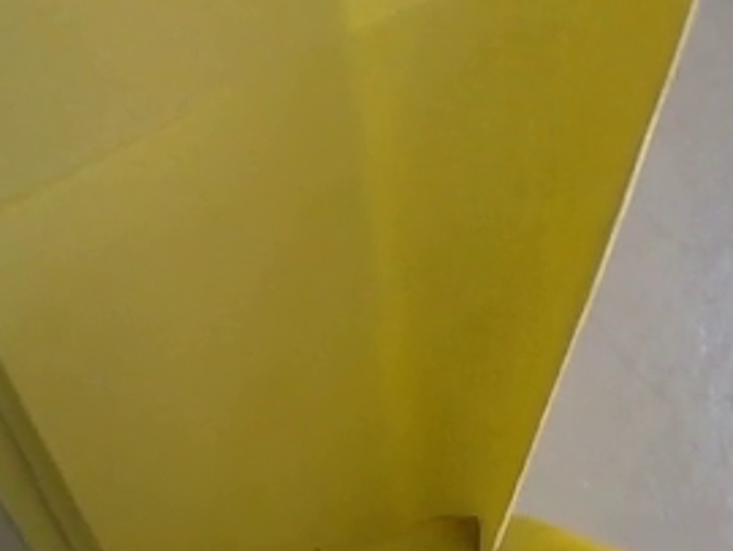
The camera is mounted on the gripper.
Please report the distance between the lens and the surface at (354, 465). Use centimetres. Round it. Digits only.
10
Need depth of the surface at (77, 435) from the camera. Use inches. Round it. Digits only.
3
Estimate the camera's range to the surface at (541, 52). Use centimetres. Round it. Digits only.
10
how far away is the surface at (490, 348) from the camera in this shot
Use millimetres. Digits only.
103
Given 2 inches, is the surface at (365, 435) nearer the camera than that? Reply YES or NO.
NO.
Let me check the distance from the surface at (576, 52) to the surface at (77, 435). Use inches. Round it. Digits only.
2
